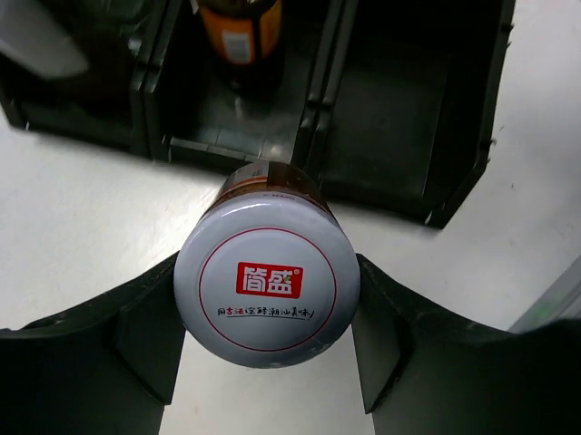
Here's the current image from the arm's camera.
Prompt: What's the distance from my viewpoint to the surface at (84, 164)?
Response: 316 mm.

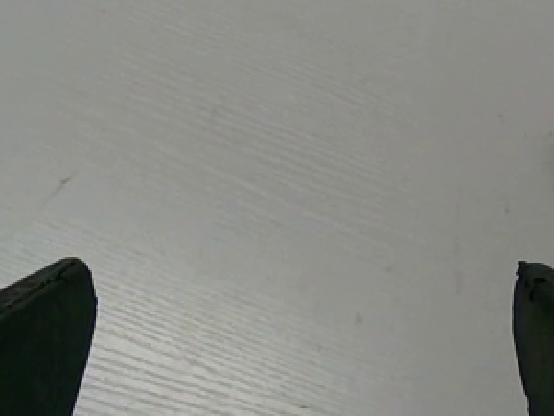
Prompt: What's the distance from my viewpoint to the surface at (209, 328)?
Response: 346 mm.

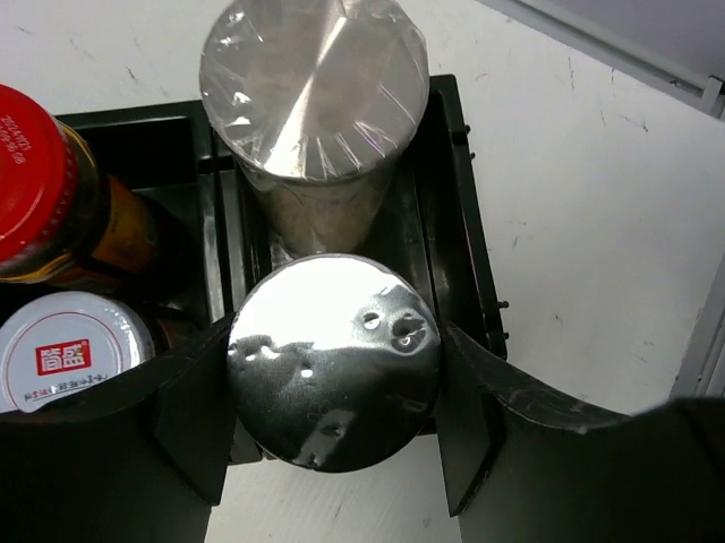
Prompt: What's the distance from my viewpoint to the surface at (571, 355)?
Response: 280 mm.

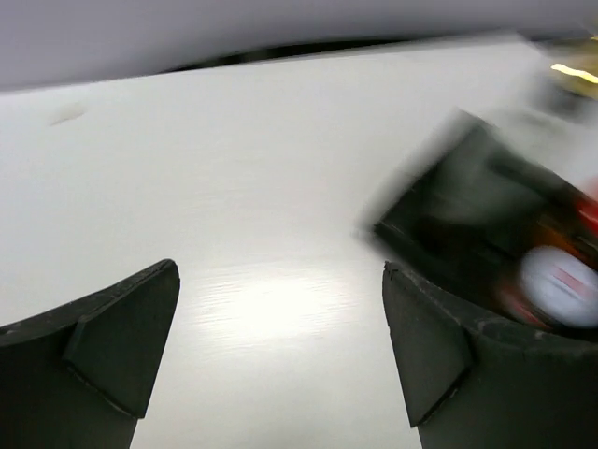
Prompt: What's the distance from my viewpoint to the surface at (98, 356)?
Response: 90 mm.

